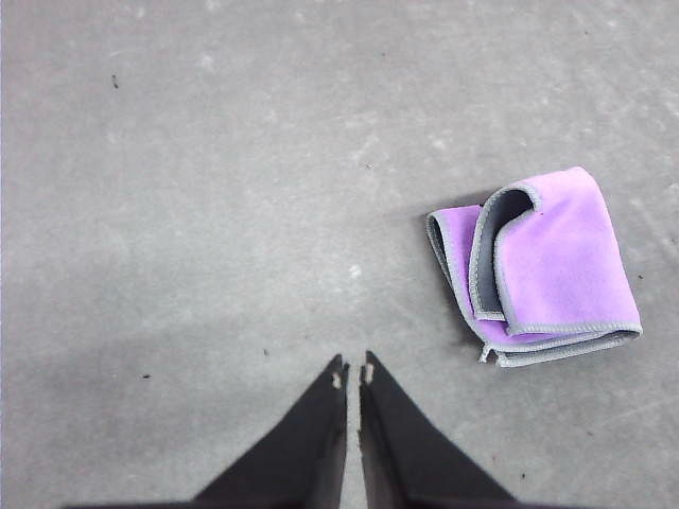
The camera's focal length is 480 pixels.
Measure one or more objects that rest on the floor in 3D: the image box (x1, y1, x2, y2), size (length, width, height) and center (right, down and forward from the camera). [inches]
1. purple cloth: [428, 168, 642, 366], [4.9, 4.6, 2.8], [5.6, 0.3, 13.0] in

